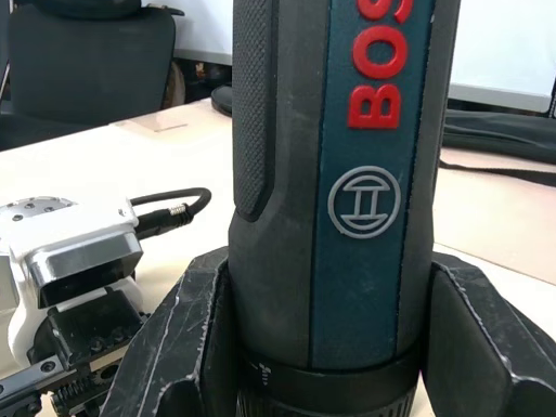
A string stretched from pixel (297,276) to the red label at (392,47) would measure 0.037m.
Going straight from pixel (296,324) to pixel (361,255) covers 0.016m.
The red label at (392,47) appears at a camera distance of 0.061m.
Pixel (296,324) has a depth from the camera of 0.070m.
